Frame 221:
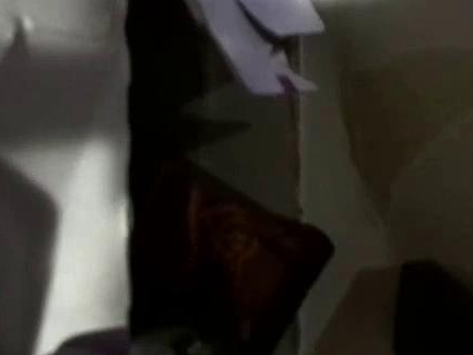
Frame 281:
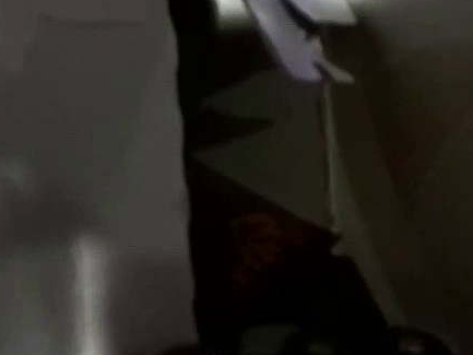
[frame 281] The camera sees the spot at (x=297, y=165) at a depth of 17.6 cm.
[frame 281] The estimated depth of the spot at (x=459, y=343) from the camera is 16.4 cm.
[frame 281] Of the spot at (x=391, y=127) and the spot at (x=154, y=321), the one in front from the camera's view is the spot at (x=154, y=321).
